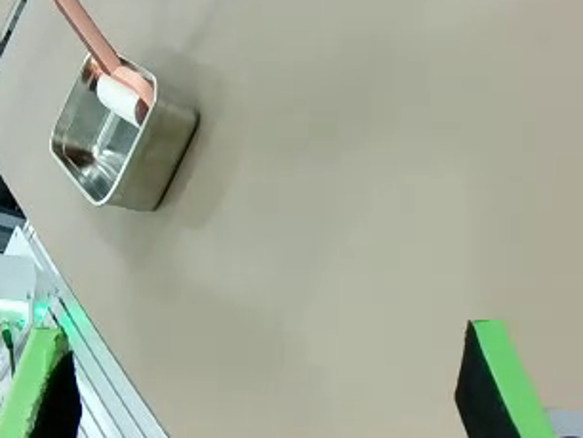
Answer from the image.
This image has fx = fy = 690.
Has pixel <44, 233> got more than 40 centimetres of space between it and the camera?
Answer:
yes
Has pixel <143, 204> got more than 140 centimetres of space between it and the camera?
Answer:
no
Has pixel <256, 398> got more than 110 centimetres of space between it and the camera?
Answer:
no
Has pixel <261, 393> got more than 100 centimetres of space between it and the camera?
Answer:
no
